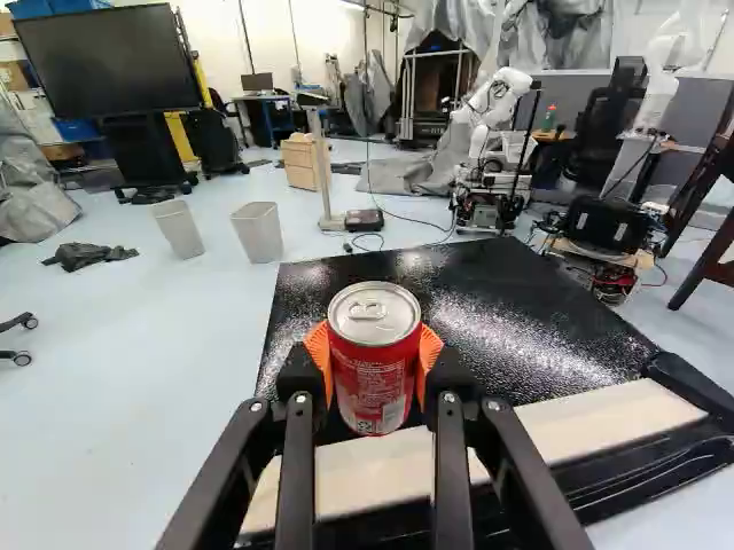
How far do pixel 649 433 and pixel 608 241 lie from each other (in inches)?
55.21

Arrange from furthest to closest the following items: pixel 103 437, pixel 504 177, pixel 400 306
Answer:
pixel 504 177 > pixel 103 437 > pixel 400 306

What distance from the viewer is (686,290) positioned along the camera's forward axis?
4.763ft

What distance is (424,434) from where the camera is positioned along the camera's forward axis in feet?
0.811

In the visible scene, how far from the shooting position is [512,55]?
2.787m

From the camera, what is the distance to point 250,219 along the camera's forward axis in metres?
1.836

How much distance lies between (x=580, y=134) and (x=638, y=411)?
253.0cm

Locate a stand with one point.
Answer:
(321, 173)

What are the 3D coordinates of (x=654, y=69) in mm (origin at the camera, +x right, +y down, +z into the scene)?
(1137, -893, 1068)

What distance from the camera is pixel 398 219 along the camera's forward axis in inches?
106.14

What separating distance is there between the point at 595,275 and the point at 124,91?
4.267m

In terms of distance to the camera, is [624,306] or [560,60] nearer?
[624,306]

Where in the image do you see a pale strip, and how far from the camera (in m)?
[586, 431], 0.243 m

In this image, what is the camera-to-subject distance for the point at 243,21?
505.3 cm

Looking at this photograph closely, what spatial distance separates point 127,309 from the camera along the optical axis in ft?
5.510

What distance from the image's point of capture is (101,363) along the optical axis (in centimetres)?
133.6

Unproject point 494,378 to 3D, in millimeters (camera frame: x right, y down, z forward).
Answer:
(126, 100, 294)

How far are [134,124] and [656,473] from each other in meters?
4.407

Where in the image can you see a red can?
[374,371]

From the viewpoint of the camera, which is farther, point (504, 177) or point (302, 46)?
point (302, 46)
